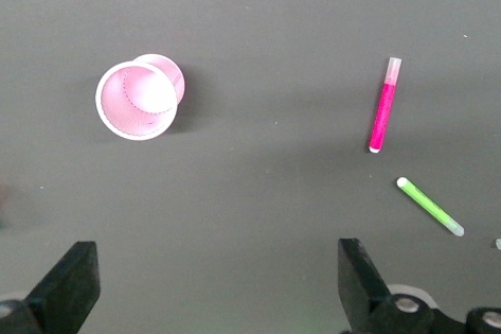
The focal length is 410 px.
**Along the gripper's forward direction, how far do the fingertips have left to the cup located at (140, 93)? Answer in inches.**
The cup located at (140, 93) is 15.2 inches ahead.

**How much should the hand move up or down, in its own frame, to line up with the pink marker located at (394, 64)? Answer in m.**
It's 0.091 meters up in the gripper's frame.

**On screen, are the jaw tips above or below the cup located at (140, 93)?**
In the 2D image, the jaw tips are below the cup located at (140, 93).

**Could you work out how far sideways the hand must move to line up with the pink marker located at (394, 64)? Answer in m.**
Looks like 0.206 meters right.

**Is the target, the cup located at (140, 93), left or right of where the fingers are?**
The cup located at (140, 93)? left.

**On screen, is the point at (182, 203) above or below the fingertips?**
The point at (182, 203) appears above the fingertips in the image.

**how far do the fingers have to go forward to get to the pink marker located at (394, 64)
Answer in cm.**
38.7 centimeters or so.

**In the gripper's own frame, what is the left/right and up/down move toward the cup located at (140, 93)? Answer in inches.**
The gripper should go 5.1 inches left and 2.1 inches up.

